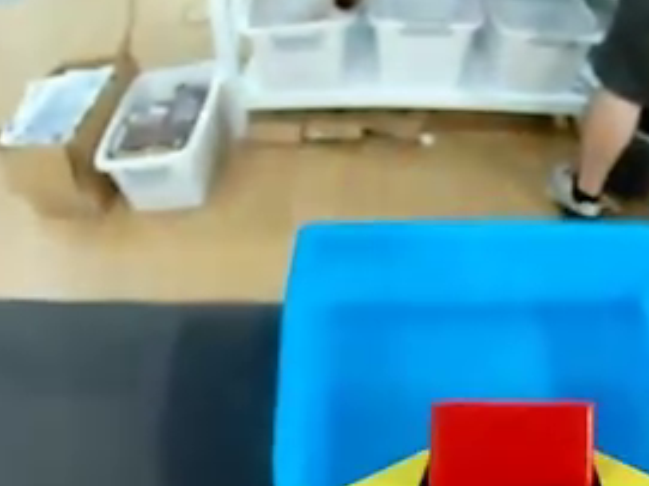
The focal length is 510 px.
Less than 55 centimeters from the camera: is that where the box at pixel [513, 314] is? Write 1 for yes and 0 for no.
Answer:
1
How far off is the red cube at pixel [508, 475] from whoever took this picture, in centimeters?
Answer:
9 centimeters or so.
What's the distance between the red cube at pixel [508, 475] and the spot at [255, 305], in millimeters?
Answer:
roughly 245 millimeters
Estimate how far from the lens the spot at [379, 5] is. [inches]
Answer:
Approximately 49 inches.
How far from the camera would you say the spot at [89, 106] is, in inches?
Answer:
Approximately 50 inches.
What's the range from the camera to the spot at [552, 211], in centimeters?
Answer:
Approximately 125 centimeters.
